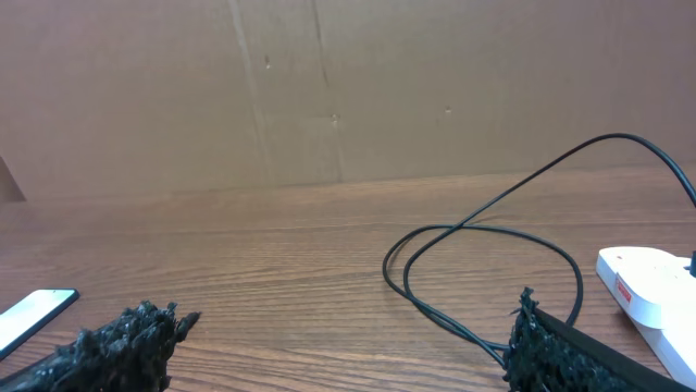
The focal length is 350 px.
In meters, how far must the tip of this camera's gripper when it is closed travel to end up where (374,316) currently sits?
0.269

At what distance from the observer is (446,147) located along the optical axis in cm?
59.6

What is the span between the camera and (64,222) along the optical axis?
27.77 inches

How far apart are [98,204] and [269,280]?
0.569 m

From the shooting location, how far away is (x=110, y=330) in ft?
0.240

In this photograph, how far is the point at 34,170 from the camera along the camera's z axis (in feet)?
2.698

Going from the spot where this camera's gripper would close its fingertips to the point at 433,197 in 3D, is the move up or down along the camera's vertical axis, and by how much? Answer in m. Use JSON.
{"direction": "up", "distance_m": 0.029}

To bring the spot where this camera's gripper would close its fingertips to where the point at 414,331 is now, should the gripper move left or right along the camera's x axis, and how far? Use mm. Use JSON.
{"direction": "right", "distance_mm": 64}

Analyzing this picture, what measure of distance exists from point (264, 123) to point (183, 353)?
0.419m

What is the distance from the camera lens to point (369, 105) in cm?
59.4

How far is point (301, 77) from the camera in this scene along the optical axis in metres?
0.598

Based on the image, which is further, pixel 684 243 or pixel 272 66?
pixel 272 66

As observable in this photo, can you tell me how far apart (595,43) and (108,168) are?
929 mm

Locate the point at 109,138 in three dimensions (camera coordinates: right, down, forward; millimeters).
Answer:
(-496, -116, 736)

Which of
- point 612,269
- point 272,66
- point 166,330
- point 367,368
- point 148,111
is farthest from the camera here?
point 148,111

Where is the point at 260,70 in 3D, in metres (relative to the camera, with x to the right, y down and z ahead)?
(-0.146, -0.214, 0.608)

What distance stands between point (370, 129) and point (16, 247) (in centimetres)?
67.0

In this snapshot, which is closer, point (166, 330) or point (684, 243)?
point (166, 330)

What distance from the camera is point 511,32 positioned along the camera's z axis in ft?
1.651

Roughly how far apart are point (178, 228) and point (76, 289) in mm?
163

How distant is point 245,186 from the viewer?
71.6 cm

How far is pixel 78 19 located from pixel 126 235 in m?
0.407

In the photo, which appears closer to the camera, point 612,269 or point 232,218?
point 612,269

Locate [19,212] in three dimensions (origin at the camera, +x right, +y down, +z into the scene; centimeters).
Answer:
(-74.4, 4.3, 79.9)

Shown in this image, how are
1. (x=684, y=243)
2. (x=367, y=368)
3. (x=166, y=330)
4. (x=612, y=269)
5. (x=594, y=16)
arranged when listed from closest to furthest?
(x=166, y=330)
(x=367, y=368)
(x=612, y=269)
(x=684, y=243)
(x=594, y=16)

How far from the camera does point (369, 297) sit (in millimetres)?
371

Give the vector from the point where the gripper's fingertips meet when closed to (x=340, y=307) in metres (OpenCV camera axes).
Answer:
(-0.004, 0.083, 0.271)
